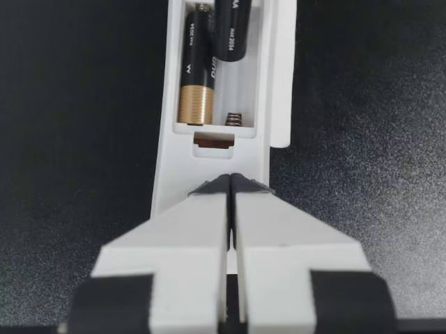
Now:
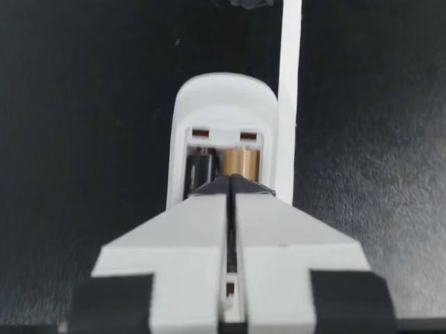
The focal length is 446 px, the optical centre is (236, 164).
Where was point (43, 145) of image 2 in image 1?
[38, 12]
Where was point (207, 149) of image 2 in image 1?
[205, 5]
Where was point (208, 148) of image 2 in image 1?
[206, 4]
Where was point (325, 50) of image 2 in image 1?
out of view
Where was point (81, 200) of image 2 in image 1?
[77, 67]
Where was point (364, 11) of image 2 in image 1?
out of view
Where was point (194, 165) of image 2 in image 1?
[192, 22]
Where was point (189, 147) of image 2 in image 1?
[187, 5]
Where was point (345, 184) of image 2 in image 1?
[347, 52]
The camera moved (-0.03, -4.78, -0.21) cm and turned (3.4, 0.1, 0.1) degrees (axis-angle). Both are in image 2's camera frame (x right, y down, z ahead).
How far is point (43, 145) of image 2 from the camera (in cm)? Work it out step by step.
In image 1: (38, 12)
Lens distortion: small
Corrected for the turn = (38, 12) rotated by (-3.4, -0.1, -0.1) degrees = (40, 41)
Shift in y = 41 − 145 = -104 px
Pixels from centre = 41 − 164 = -123 px
Depth = (focal length × move down − pixels from centre × move ahead) ÷ shift = (446 × (-4.78) − (-123) × (-0.21)) ÷ (-104) = (-2131.88 − 25.83) ÷ (-104) = -2157.71 ÷ (-104) = 20.7 cm
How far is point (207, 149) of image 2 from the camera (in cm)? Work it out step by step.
In image 1: (205, 5)
Lens distortion: small
Corrected for the turn = (205, 5) rotated by (-3.4, -0.1, -0.1) degrees = (205, 34)
Shift in y = 34 − 149 = -115 px
Pixels from centre = 34 − 164 = -130 px
Depth = (focal length × move down − pixels from centre × move ahead) ÷ shift = (446 × (-4.78) − (-130) × (-0.21)) ÷ (-115) = (-2131.88 − 27.3) ÷ (-115) = -2159.18 ÷ (-115) = 18.8 cm
